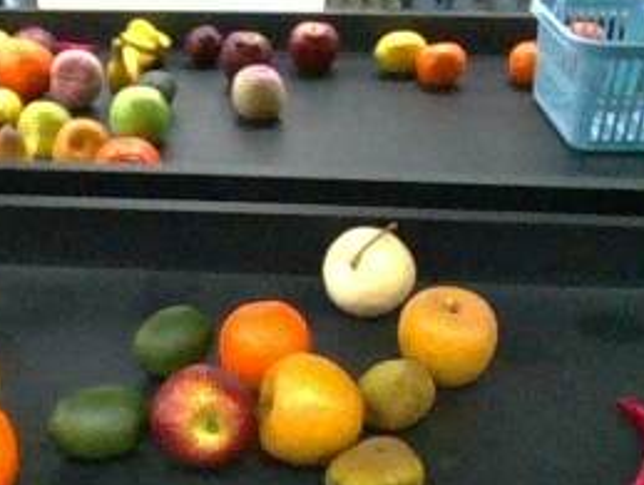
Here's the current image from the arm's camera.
I want to know how far the surface at (543, 157) is from the camera. Report lengths in centimetres. Return JSON.
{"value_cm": 133.3}
Point to a stem, then give the depth in centimetres. Return JSON.
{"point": [451, 304], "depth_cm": 87.1}
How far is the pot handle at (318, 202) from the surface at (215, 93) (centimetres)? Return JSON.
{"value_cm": null}
Do you have the round orange in sight? Return JSON.
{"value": true}
Where in the image can you see a lemon? Return JSON.
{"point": [307, 409]}
